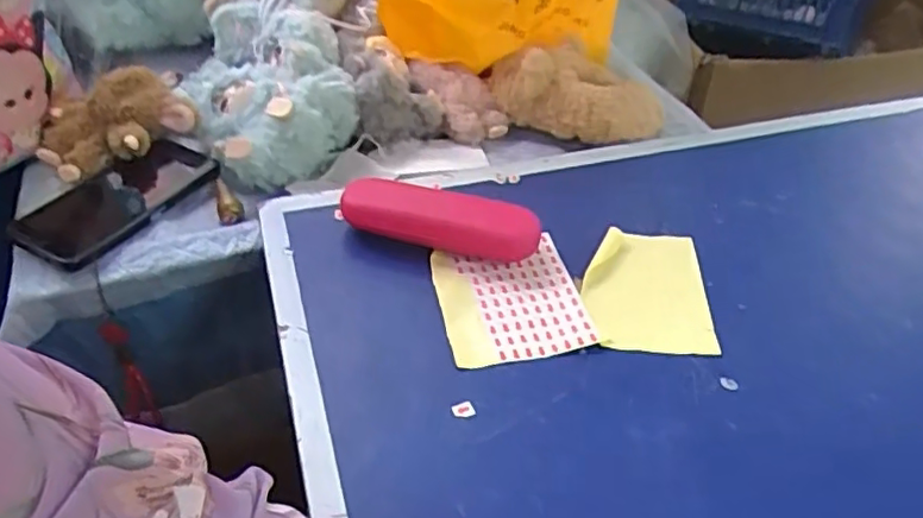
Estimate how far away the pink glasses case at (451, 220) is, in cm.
55.3
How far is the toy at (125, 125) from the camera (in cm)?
63.8
